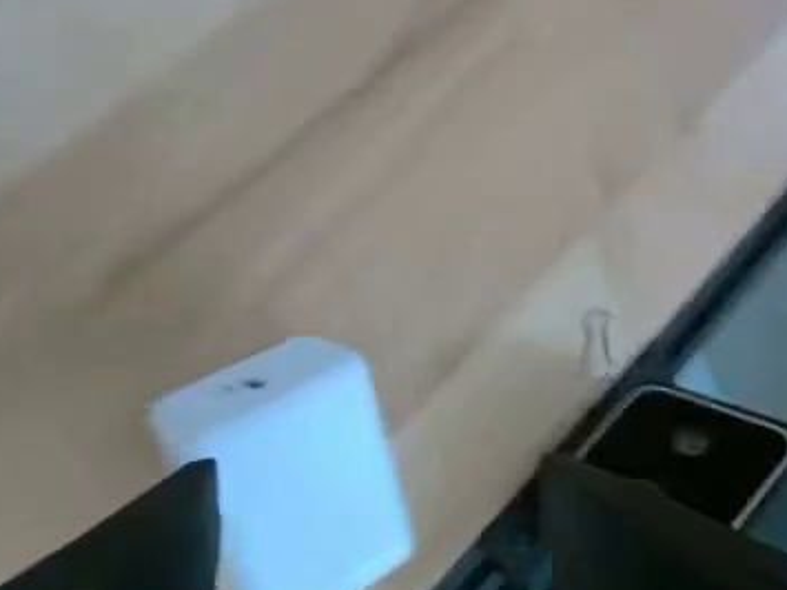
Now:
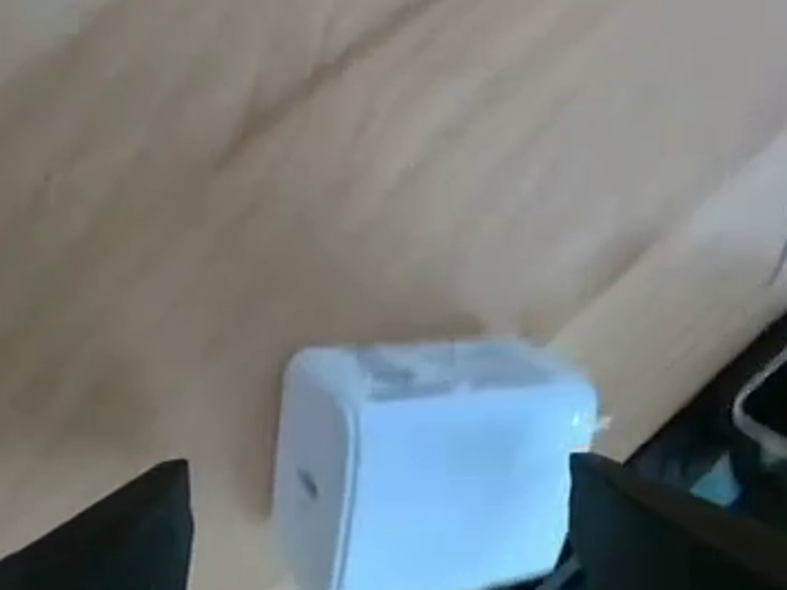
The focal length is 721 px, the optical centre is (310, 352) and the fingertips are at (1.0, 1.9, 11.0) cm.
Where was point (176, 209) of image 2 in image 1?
[60, 338]
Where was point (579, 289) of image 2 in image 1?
[416, 384]
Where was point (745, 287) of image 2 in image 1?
[559, 381]
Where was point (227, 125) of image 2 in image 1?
[100, 272]
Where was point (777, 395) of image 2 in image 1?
[604, 457]
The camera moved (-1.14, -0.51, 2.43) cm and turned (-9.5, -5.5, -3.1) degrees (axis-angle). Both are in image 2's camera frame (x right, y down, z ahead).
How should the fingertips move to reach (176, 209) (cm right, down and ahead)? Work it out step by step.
Same point in image 1: (60, 338)
Lens distortion: small
Without the rotation = (60, 338) rotated by (9.5, 5.5, 3.1) degrees = (136, 207)
Shift in x = 136 − 176 = -40 px
Pixels from centre = 136 − 310 = -174 px
Depth = (focal length × move right − pixels from centre × move ahead) ÷ shift = (721 × (-1.14) − (-174) × 2.43) ÷ (-40) = (-821.94 − (-422.82)) ÷ (-40) = -399.12 ÷ (-40) = 10.0 cm
Right of the camera = (x − centre x) × depth ÷ focal length = (176 − 310) × 10.0 ÷ 721 = -1.9 cm
Down from the camera = (y − centre y) × depth ÷ focal length = (209 − 352) × 10.0 ÷ 721 = -2.0 cm
From the fingertips = (right, down, depth) − fingertips = (-1.9, -2.0, 10.0) − (1.0, 1.9, 11.0) = (-2.9, -3.9, -1.0) cm
Between the fingers? no
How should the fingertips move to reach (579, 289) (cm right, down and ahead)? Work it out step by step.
Same point in image 1: (416, 384)
Lens distortion: small
Without the rotation = (416, 384) rotated by (9.5, 5.5, 3.1) degrees = (490, 271)
Shift in x = 490 − 579 = -89 px
Pixels from centre = 490 − 310 = 180 px
Depth = (focal length × move right − pixels from centre × move ahead) ÷ shift = (721 × (-1.14) − 180 × 2.43) ÷ (-89) = (-821.94 − 437.4) ÷ (-89) = -1259.34 ÷ (-89) = 14.1 cm
Right of the camera = (x − centre x) × depth ÷ focal length = (579 − 310) × 14.1 ÷ 721 = 5.3 cm
Down from the camera = (y − centre y) × depth ÷ focal length = (289 − 352) × 14.1 ÷ 721 = -1.2 cm
From the fingertips = (right, down, depth) − fingertips = (5.3, -1.2, 14.1) − (1.0, 1.9, 11.0) = (4.3, -3.1, 3.1) cm
Between the fingers? no
